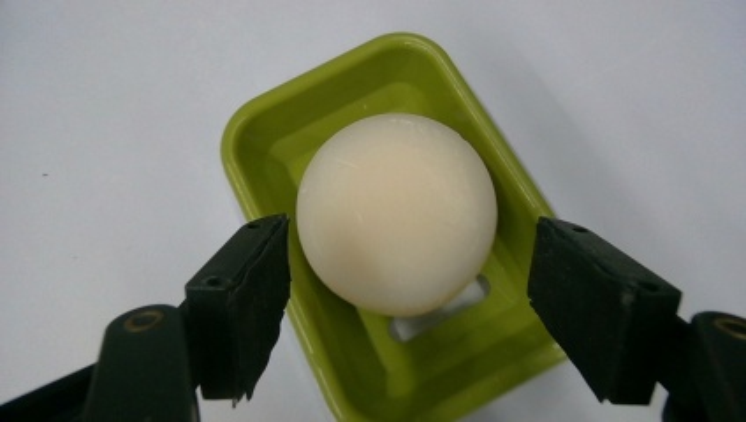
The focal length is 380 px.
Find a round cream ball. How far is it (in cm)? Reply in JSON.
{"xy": [396, 213], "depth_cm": 11.8}
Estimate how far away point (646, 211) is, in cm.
15.8
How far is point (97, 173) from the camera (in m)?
0.182
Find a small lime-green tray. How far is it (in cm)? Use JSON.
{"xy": [264, 132], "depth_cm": 15.1}
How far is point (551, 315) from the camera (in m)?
0.087
